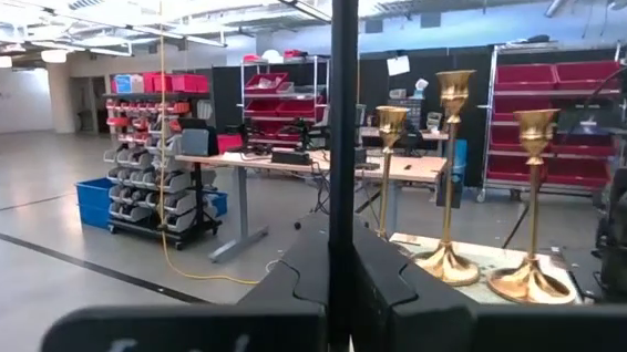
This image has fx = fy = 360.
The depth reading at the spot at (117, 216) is 304cm.
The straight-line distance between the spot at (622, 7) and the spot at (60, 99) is 781cm.
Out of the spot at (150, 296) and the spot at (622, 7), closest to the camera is the spot at (150, 296).
